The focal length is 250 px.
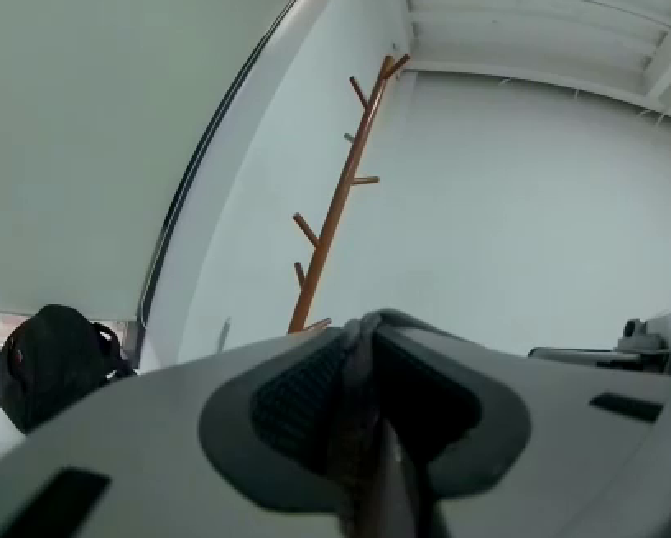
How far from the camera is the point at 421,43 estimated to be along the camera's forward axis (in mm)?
1181

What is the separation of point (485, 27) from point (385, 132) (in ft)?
3.14

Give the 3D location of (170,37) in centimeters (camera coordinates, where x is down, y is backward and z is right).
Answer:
(-65.2, -46.4, -52.3)

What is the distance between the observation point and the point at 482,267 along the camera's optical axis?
1.20m

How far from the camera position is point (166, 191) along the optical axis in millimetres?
724

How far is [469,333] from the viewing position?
3.999 feet

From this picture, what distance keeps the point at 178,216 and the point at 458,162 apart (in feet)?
4.65

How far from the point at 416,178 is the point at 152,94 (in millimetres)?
1317

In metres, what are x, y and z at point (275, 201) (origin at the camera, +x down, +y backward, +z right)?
(-0.244, -0.886, -0.226)

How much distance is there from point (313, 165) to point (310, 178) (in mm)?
60

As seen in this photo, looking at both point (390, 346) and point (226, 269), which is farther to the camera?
point (226, 269)

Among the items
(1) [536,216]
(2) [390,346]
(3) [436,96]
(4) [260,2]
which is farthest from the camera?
(3) [436,96]

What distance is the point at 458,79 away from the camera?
4.021 ft

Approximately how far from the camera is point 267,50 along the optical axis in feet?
2.28

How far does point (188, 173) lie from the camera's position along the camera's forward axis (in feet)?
2.45

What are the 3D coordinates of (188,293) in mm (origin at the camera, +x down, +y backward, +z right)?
(91, -735, -456)

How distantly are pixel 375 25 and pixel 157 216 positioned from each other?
1446 millimetres

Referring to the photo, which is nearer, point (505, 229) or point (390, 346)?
point (390, 346)

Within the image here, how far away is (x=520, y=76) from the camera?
1.01 metres

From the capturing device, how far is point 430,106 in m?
1.30

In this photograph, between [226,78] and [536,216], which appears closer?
[226,78]

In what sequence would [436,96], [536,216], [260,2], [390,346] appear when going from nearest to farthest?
[390,346]
[260,2]
[536,216]
[436,96]

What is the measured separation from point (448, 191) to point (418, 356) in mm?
1406
